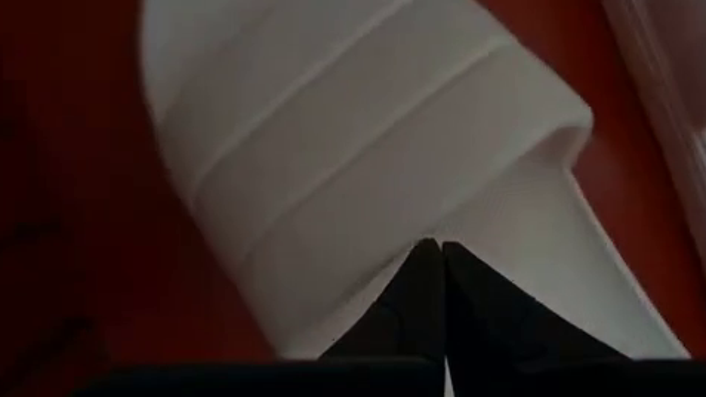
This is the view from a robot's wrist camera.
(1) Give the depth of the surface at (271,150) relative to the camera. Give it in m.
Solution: Maybe 0.128 m.
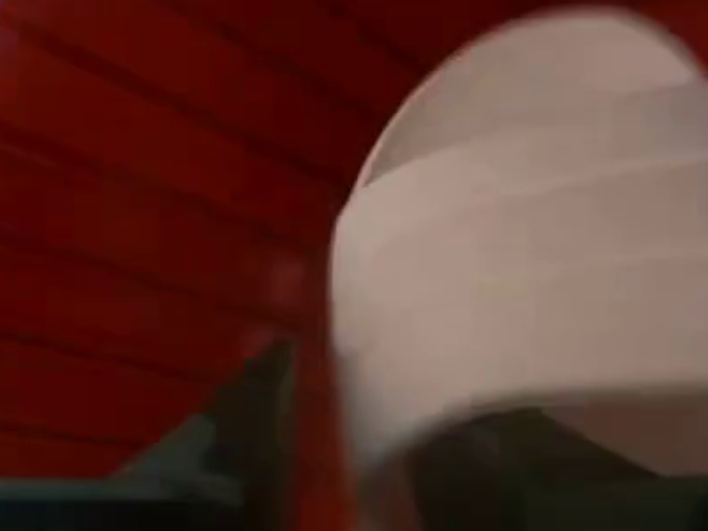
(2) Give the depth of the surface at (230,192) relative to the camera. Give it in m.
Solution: Maybe 0.224 m.
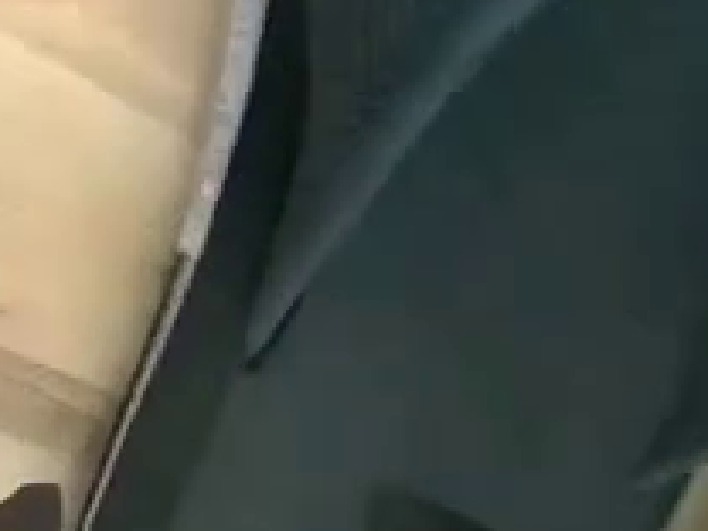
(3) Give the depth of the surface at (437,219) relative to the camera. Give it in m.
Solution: Maybe 0.177 m.
